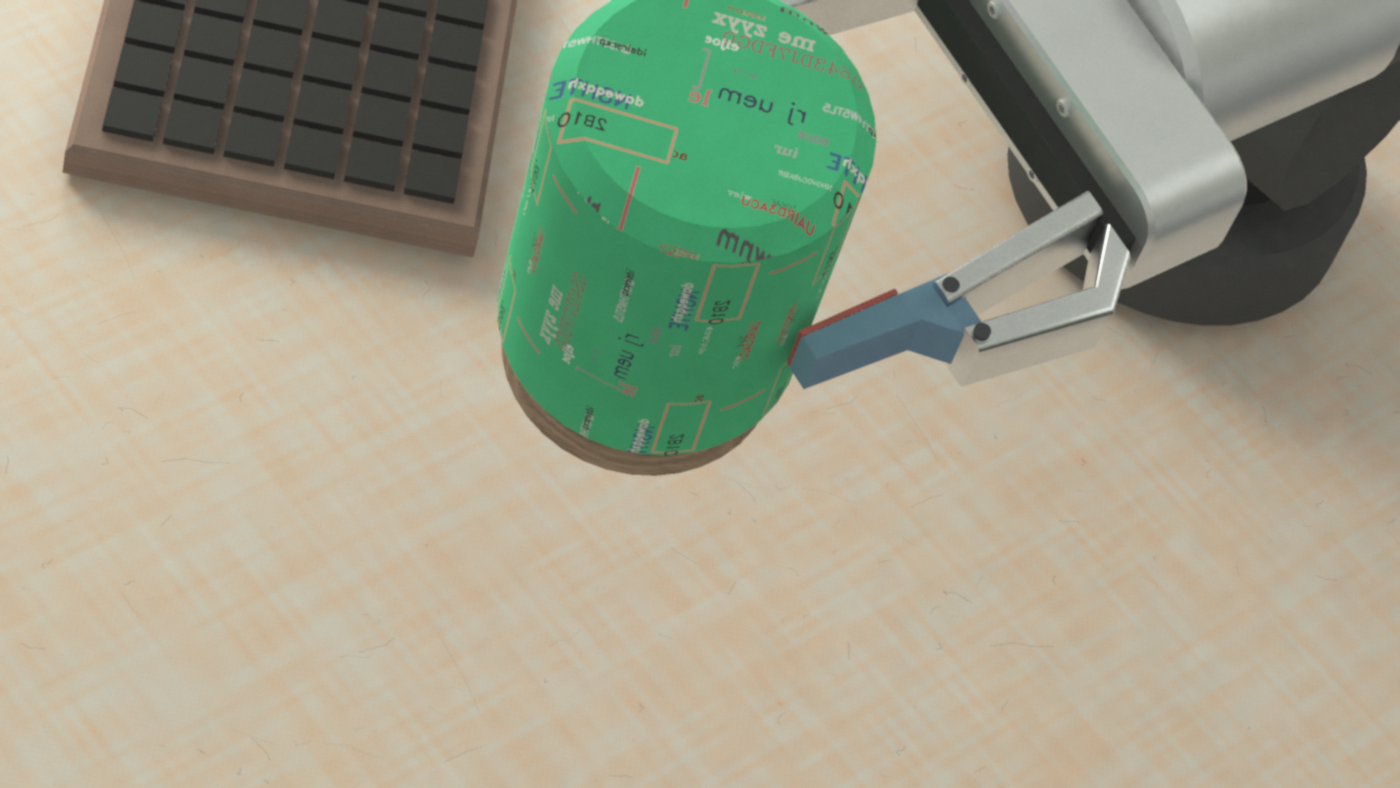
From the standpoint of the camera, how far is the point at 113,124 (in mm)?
1175

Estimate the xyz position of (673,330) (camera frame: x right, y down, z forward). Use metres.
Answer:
(-0.007, -0.016, 0.934)

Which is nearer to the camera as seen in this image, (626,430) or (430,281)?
(626,430)

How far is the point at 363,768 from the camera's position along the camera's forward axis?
42.28 inches

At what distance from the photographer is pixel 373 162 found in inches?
46.77

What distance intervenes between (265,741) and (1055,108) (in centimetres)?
28.6

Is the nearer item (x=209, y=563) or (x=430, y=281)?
(x=209, y=563)

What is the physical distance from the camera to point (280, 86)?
1.199 meters

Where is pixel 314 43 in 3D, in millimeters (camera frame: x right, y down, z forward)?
(-123, -112, 1213)

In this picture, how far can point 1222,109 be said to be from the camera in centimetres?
100.8

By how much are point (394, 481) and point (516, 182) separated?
129 millimetres

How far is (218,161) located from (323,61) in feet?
0.177

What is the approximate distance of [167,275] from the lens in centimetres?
116.5

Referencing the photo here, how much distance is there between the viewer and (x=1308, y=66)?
1.017m

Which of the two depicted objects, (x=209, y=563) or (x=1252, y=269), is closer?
(x=209, y=563)

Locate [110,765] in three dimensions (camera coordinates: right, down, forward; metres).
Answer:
(-0.164, 0.103, 1.057)

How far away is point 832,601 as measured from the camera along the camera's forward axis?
1.144 metres

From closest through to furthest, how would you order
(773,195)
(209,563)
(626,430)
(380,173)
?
1. (773,195)
2. (626,430)
3. (209,563)
4. (380,173)

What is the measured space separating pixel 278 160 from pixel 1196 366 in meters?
0.303

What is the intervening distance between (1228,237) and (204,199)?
1.071 feet

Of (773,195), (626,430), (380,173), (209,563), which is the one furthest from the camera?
(380,173)

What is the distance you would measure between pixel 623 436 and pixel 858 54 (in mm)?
336

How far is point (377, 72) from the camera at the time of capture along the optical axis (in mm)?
1211
